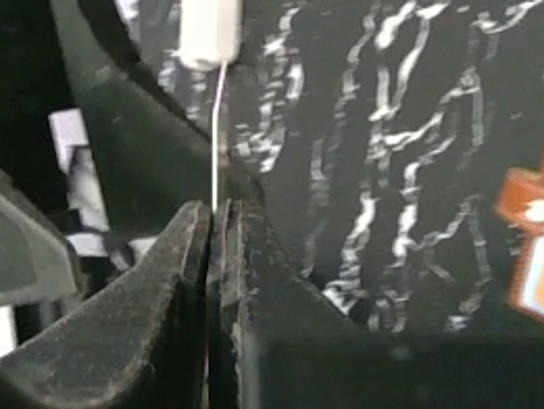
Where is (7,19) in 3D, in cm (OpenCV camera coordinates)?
(-9.1, -6.4, 27.7)

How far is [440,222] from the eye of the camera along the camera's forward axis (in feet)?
1.44

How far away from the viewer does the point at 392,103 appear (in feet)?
1.55

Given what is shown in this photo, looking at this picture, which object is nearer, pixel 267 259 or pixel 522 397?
pixel 522 397

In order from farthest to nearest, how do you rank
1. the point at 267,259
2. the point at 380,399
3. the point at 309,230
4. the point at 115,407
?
the point at 309,230, the point at 267,259, the point at 115,407, the point at 380,399

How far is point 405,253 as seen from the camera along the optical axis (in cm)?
45.7

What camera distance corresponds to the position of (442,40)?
0.44 metres

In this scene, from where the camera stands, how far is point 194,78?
651 mm

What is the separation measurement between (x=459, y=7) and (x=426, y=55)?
0.03m

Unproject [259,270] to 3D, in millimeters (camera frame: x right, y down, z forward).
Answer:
(-2, 8, 109)

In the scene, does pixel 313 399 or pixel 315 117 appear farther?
pixel 315 117

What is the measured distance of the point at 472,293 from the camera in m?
0.42

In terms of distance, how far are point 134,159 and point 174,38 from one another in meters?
0.43

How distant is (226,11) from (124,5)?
8.26 inches

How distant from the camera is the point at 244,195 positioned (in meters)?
0.24

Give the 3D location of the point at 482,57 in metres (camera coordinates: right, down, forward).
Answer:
(0.109, -0.076, 0.420)

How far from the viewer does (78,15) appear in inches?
11.16

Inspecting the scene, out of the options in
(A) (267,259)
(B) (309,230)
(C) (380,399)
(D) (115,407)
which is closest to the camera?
(C) (380,399)

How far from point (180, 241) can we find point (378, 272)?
1.178 feet

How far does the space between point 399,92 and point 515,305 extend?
5.53 inches

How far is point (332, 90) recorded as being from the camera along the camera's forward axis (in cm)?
51.6

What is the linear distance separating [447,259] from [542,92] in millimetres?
100
